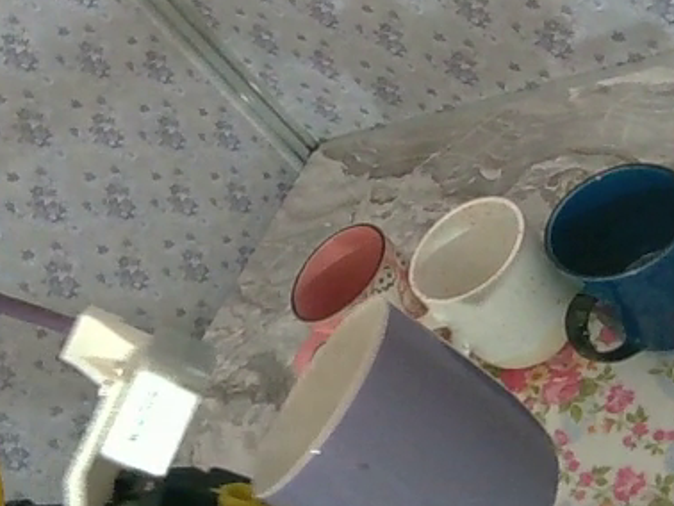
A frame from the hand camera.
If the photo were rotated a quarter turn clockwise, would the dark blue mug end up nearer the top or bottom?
bottom
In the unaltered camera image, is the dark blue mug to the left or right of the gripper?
right
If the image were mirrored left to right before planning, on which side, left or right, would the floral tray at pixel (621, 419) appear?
left
